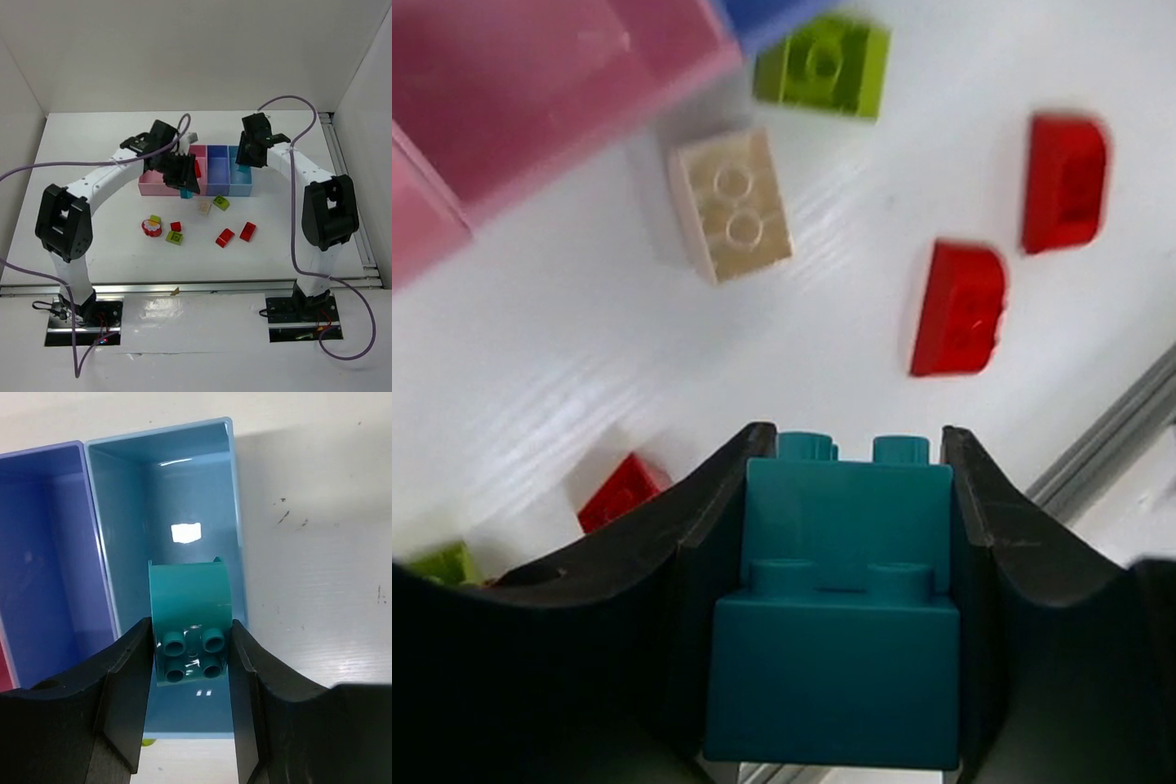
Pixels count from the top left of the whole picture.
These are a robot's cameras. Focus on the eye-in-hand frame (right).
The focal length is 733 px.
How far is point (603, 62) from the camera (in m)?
0.221
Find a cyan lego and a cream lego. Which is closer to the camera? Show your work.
Cyan lego: pixel (833, 616), depth ~ 9.4 cm
Cream lego: pixel (730, 203), depth ~ 24.1 cm
Compare the depths: 9.4 < 24.1
Closer to the camera: cyan lego
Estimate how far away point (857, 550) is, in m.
0.107
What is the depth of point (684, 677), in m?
0.084
